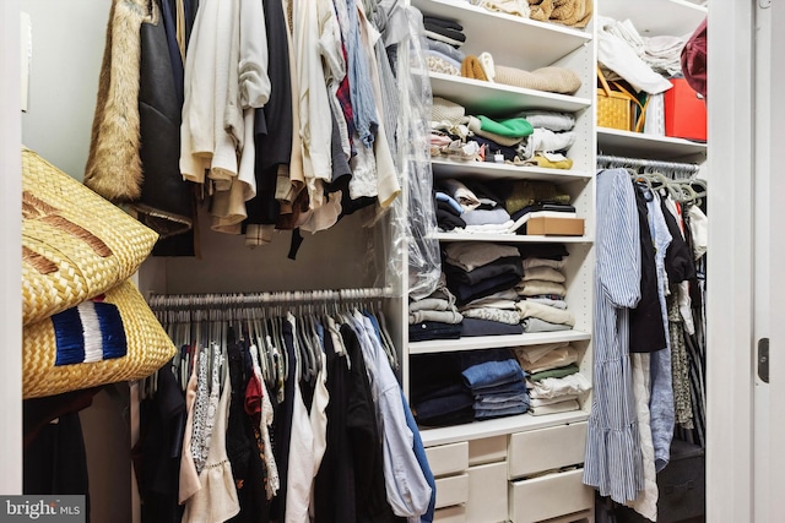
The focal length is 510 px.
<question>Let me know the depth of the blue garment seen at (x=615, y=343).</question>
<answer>~1.86 m</answer>
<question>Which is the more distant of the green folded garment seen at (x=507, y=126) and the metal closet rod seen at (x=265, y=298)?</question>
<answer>The green folded garment</answer>
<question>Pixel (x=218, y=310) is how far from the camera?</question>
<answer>~1.54 m</answer>
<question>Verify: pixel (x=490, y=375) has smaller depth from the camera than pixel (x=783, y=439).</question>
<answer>Nope</answer>
